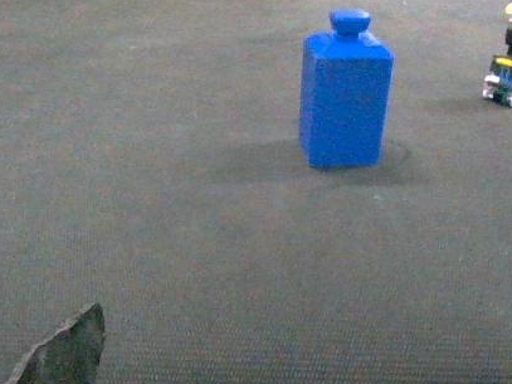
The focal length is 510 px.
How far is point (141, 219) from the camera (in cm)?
27.4
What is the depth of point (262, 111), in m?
0.42
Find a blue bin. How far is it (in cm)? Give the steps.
Position in the image: (347, 67)
Opposite edges: (339, 166), (352, 10)
Size in the image = √((352 − 339)² + (166 − 10)²) = 157 px
True size ≈ 9.4 cm
Distance = focal length × true size ÷ size in the image = 510 × 9.4 ÷ 157 = 30.5 cm
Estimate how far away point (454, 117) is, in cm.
41.2
